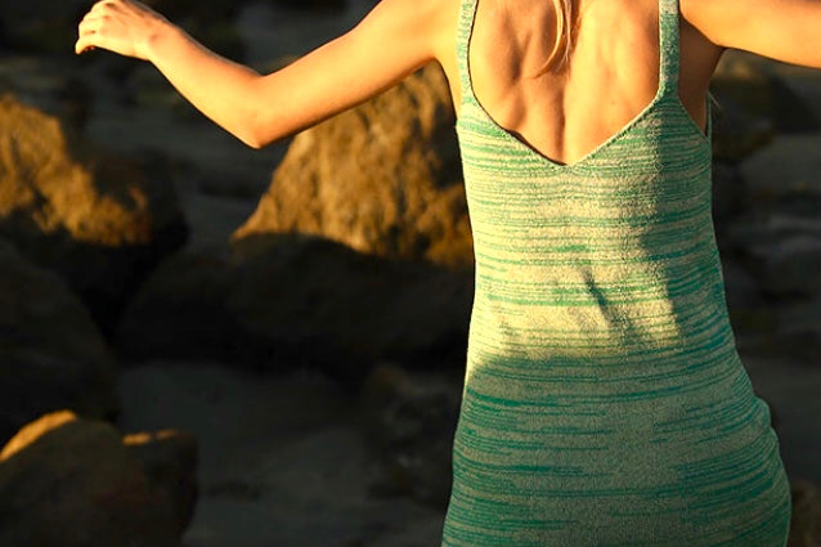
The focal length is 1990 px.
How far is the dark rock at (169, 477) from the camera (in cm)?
510.5
